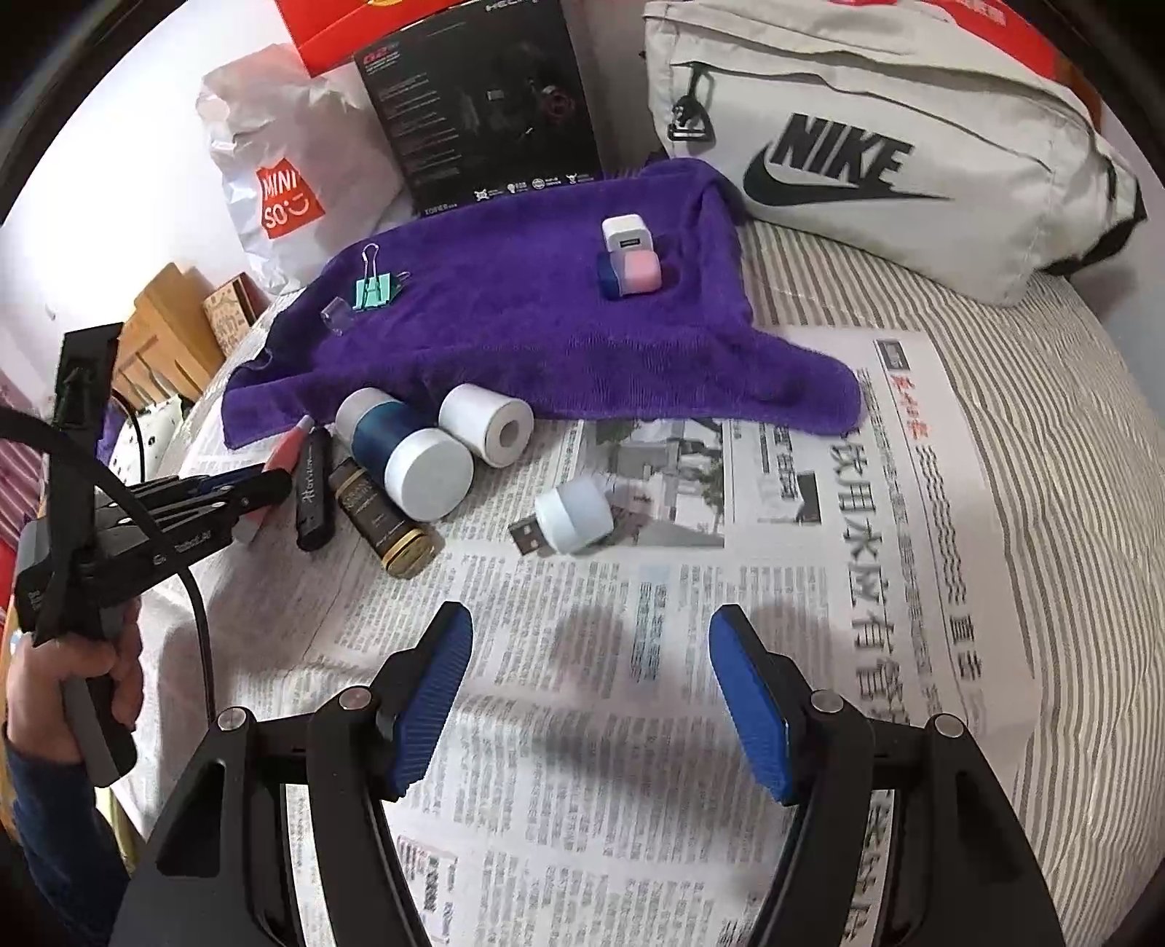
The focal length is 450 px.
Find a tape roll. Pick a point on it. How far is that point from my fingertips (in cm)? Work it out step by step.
Where the fingertips would meet: at (595, 619), depth ~ 12.9 cm
Tape roll: at (495, 425), depth ~ 17.4 cm
Ahead = object depth - fingertip depth = 17.4 - 12.9 = 4.5 cm
Right of the fingertips ~ -3.9 cm
Down from the fingertips ~ -6.4 cm
Total distance = sqrt(ahead**2 + right**2 + down**2) = sqrt(4.5**2 + (-3.9)**2 + (-6.4)**2) = 8.7 cm
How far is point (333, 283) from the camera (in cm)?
32.1
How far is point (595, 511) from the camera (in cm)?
15.0
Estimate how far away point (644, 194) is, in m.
0.274
